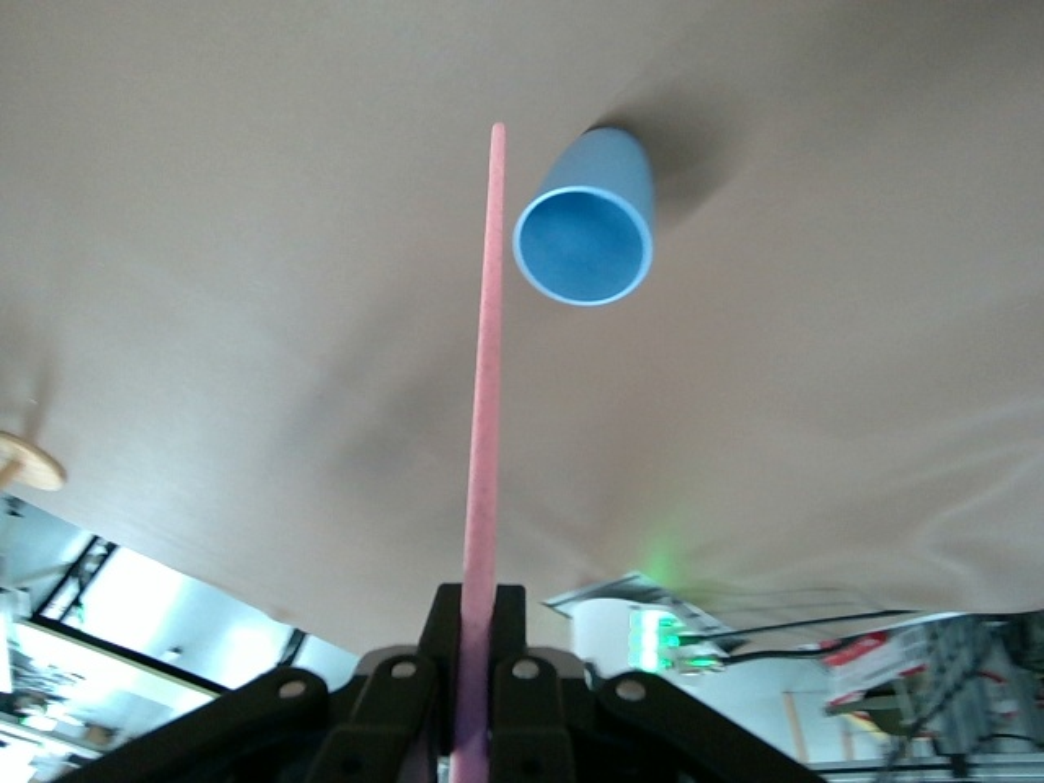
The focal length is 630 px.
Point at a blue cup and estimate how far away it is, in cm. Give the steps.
Position in the image: (584, 229)
Edges: (583, 134), (583, 305)
Apparent size = 305 - 134 = 171 px
Physical size ~ 10.7 cm
Distance = focal length * physical size / apparent size = 630 * 10.7 / 171 = 39.4 cm
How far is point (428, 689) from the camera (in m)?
0.112
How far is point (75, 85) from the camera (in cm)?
47.2
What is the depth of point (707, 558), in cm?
75.0
